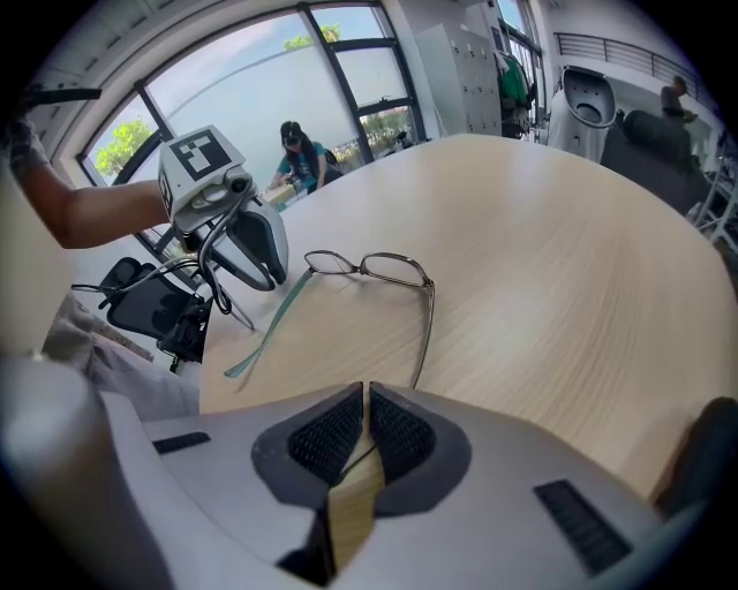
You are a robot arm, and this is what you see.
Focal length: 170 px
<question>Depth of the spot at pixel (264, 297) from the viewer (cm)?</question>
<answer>~23.1 centimeters</answer>
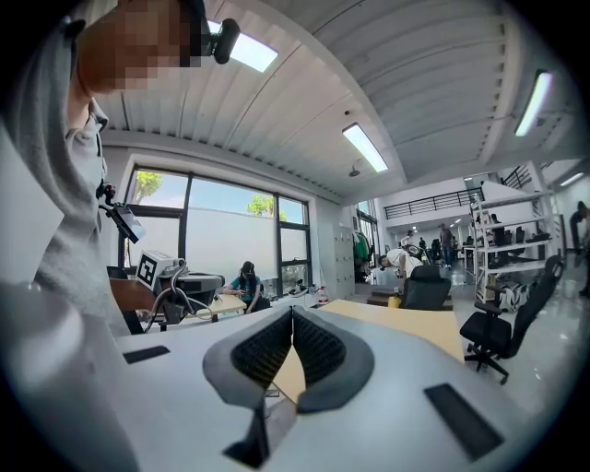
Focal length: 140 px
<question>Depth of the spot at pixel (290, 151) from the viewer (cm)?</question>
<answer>~207.6 centimeters</answer>
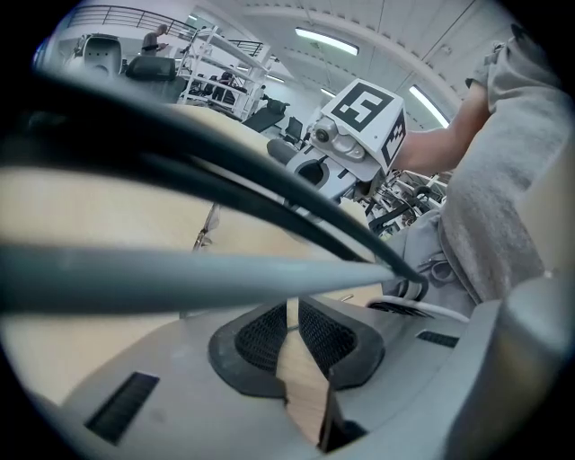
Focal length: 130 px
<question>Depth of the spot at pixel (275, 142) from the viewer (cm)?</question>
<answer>~35.8 centimeters</answer>
